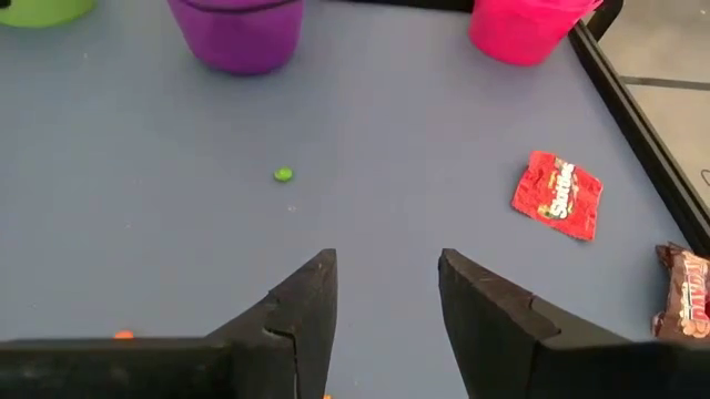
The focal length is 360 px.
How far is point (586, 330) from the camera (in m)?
0.06
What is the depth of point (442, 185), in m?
0.33
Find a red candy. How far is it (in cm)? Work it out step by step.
Location: (558, 193)
Edges: (523, 176), (596, 211)
Apparent size = sqrt((596 - 523)^2 + (211 - 176)^2) = 81 px
Physical size: about 7.2 cm
Distance from the camera = focal length * physical size / apparent size = 360 * 7.2 / 81 = 32.0 cm
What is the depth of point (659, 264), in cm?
31.4
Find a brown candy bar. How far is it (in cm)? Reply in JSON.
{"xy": [681, 323], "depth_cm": 26.6}
